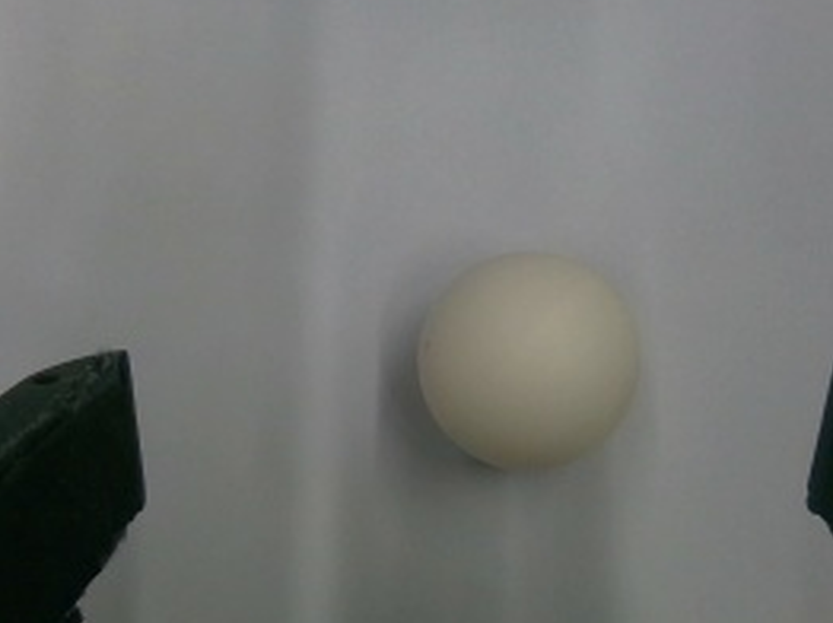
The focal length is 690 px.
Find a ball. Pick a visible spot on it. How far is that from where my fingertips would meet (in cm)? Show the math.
Where the fingertips would meet: at (475, 370), depth ≈ 11.2 cm
Ball: at (532, 360), depth ≈ 11.0 cm
Ahead = object depth − fingertip depth = 11.0 − 11.2 = -0.2 cm
Right of the fingertips ≈ 0.9 cm
Down from the fingertips ≈ -0.2 cm
Distance = √(ahead² + right² + down²) = √((-0.2)² + 0.9² + (-0.2)²) = 0.9 cm
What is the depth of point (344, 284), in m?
0.15
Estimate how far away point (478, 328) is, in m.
0.11
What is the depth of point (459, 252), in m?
0.15
